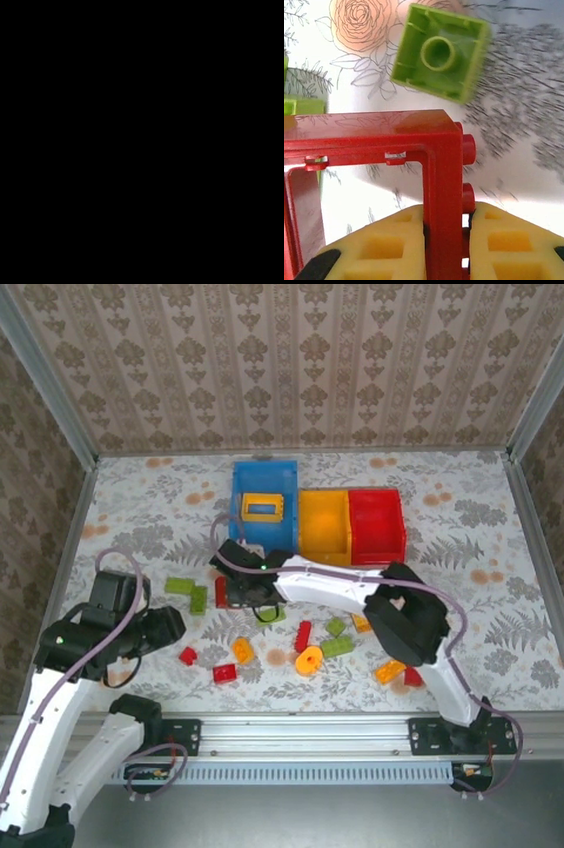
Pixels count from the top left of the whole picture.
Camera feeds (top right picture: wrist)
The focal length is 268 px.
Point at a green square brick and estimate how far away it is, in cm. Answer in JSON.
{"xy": [439, 54], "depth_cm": 10.9}
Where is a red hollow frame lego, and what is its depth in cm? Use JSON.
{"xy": [346, 132], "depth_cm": 7.0}
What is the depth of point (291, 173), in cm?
7.0
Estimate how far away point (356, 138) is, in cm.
6.7
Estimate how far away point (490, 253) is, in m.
0.060
